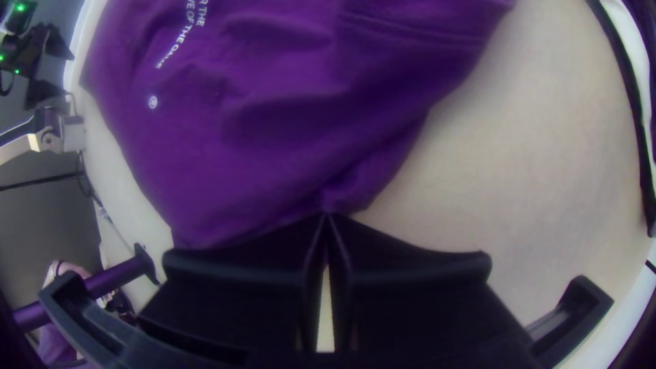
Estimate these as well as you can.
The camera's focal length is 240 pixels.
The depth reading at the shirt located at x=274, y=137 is 11.3 cm.
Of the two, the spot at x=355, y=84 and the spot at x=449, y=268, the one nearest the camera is the spot at x=449, y=268.
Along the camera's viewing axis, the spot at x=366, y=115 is 9.8 cm out.
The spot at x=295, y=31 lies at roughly 10.8 cm from the camera.
